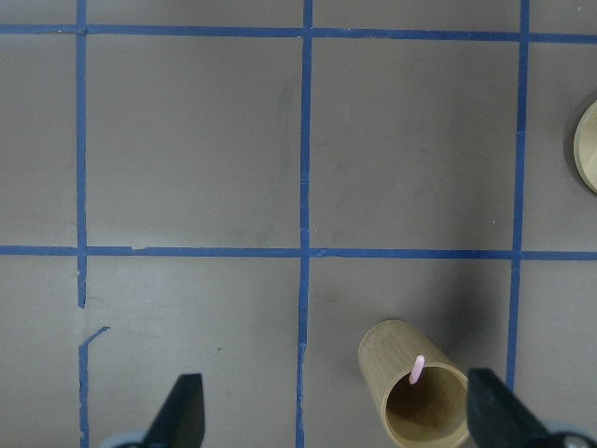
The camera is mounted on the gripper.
**Quick one: gripper-relative move to the cylinder seen at (x=423, y=413), all three components?**
right 4.3 inches, then down 6.2 inches, then forward 10.0 inches

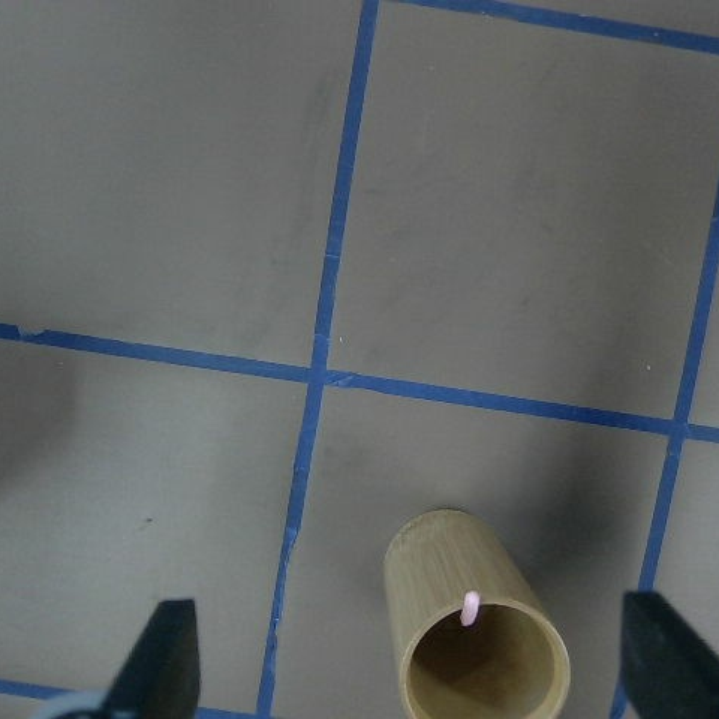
**Quick one: gripper-relative move to the cylinder seen at (x=502, y=667), all three components?**
right 2.8 inches, then down 5.6 inches, then forward 8.8 inches

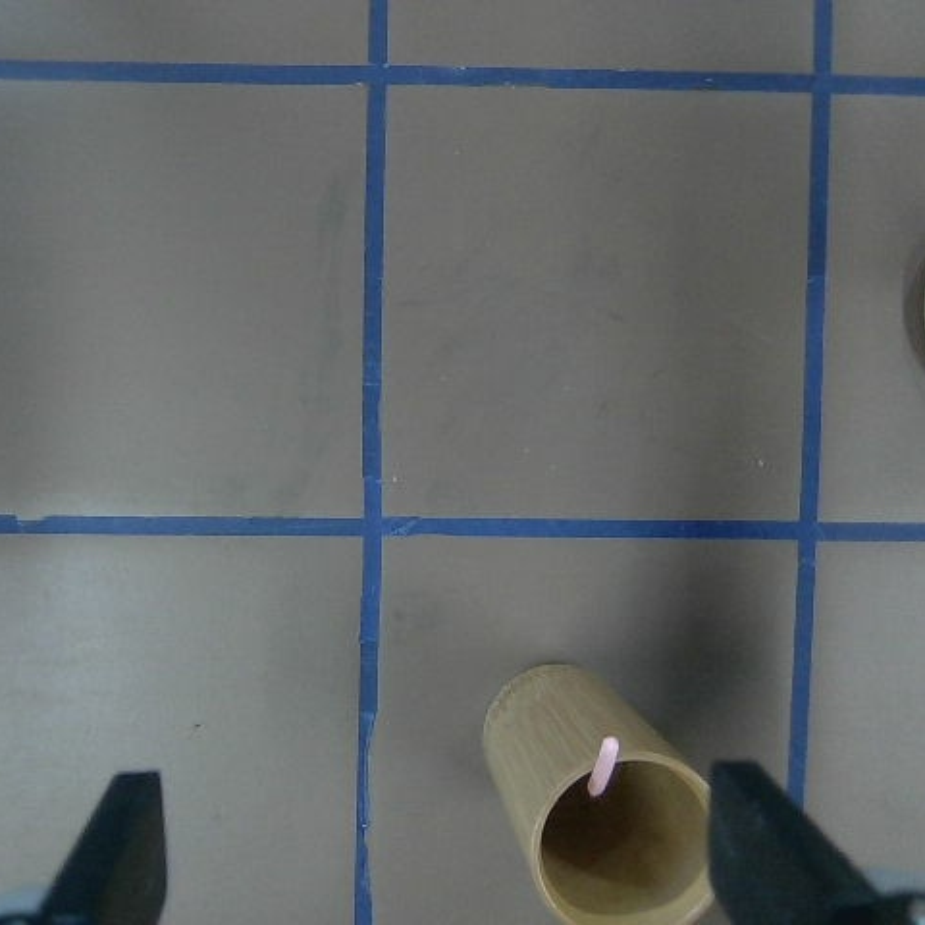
**Quick one: gripper-relative move to the cylinder seen at (x=619, y=856), all three components?**
right 4.3 inches, then down 6.3 inches, then forward 10.0 inches

